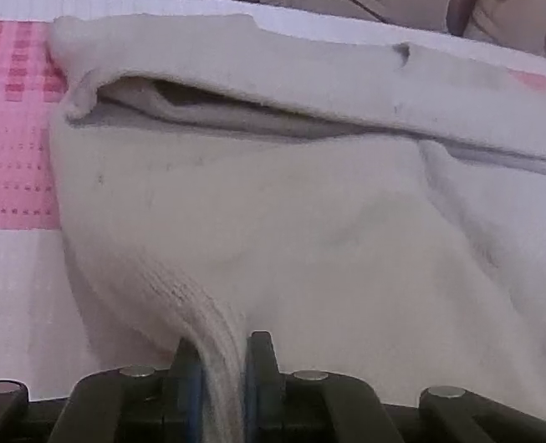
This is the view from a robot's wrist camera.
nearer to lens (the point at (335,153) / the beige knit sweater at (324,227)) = beige knit sweater at (324,227)
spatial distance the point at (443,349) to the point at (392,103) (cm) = 21
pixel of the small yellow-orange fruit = not visible
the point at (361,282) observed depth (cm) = 28
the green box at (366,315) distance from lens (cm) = not in view
